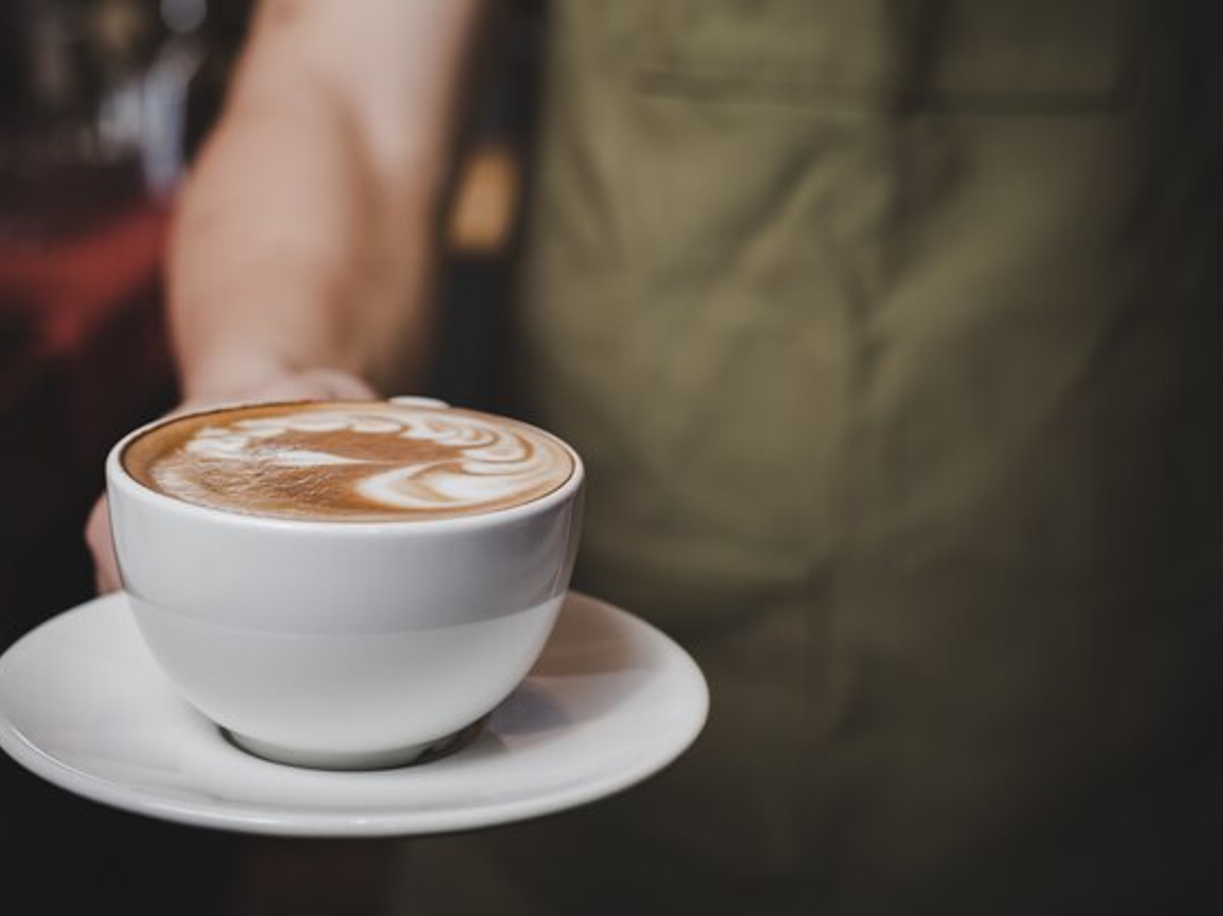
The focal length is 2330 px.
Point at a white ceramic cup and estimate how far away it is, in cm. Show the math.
Location: (343, 619)
Opposite edges: (134, 610), (552, 623)
Size in the image = sqrt((552 - 134)^2 + (623 - 610)^2) = 418 px
Real size: about 8.9 cm
Depth = focal length * real size / size in the image = 2330 * 8.9 / 418 = 49.6 cm
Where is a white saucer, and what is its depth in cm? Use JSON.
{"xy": [210, 781], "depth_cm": 49.0}
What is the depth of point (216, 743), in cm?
51.3
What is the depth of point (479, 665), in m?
0.511
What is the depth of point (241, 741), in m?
0.515
